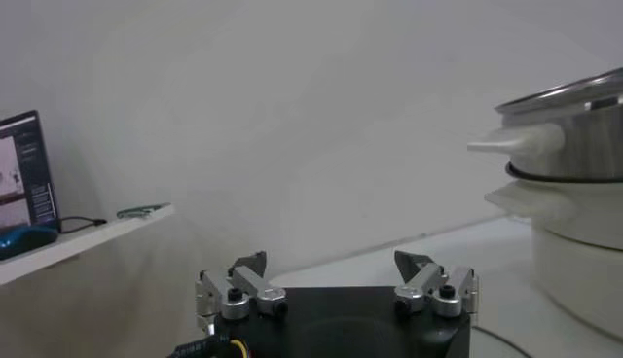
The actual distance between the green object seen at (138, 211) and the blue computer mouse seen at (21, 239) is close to 13.8 cm.
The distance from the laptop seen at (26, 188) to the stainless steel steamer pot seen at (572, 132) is 84.7 cm.
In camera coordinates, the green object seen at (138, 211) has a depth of 49.2 cm.
